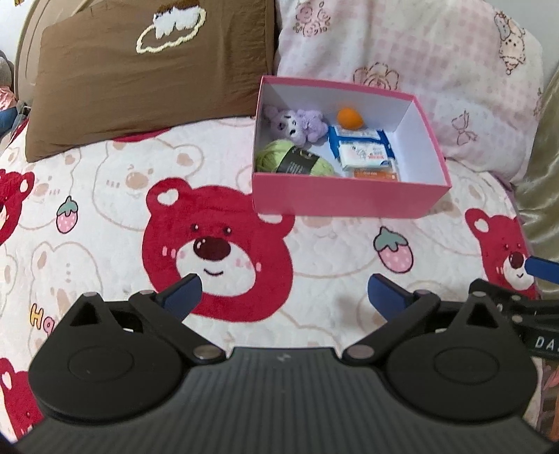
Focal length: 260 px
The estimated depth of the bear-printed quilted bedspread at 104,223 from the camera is 36.3cm.
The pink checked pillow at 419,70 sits 38.4cm from the camera.
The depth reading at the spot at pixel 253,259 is 35.7cm.
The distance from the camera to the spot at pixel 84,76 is 36.4cm.
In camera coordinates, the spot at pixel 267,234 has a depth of 37.7cm.
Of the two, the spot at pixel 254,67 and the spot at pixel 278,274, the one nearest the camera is the spot at pixel 278,274.
